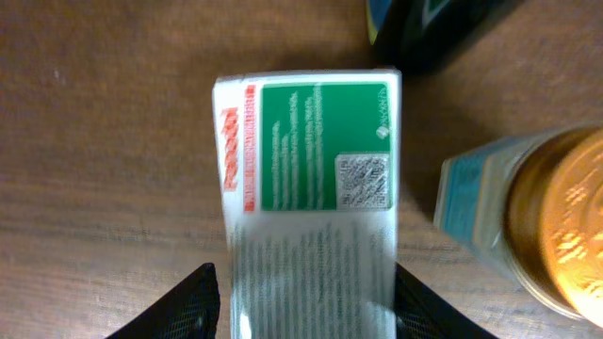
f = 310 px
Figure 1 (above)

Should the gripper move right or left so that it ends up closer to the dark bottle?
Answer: right
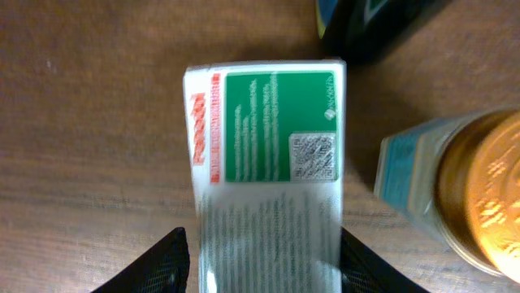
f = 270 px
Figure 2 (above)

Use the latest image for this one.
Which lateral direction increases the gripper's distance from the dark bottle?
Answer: left
